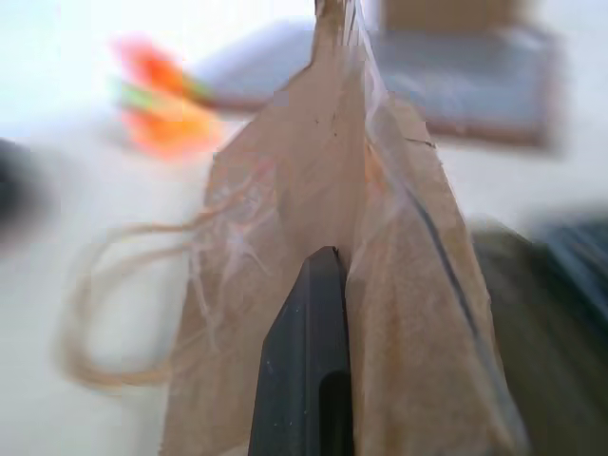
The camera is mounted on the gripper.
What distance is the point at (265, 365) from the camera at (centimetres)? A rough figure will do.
Approximately 7 centimetres.
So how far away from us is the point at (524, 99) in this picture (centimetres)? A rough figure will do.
It's roughly 35 centimetres from the lens.
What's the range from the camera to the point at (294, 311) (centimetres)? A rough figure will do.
7 centimetres or so.
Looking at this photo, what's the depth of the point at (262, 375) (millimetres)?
The point at (262, 375) sits about 68 millimetres away.
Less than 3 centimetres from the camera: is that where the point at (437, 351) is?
No
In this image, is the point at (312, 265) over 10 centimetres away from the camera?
No
